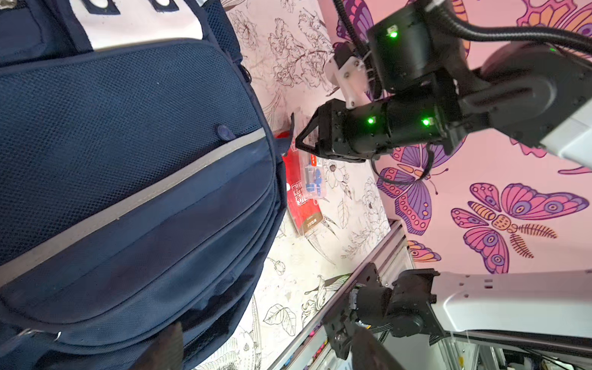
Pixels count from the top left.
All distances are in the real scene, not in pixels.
How far is the spot at pixel <392, 58> located from the spot at pixel <189, 221>? Close to 22.5 centimeters.
Determine whether the spot at pixel <59, 55> is positioned at a distance of less than 8 centimeters from the camera. Answer yes or no. No
Which is nearer to us in this shot, the spot at pixel <285, 64> or the spot at pixel <189, 221>? It looks like the spot at pixel <189, 221> is nearer.
The spot at pixel <366, 317> vs the spot at pixel <210, 52>: how much deeper into the scene is the first? Around 19.3 centimeters, I think.
How far from the camera would you say the spot at pixel <392, 58> is? Looks like 24.9 centimeters.
what is distance of the spot at pixel <256, 128> to the camera The depth is 27.4 centimeters.
What is the true 3D distance from the spot at pixel <59, 55> to the spot at pixel <210, 52>? They're about 12.4 centimeters apart.
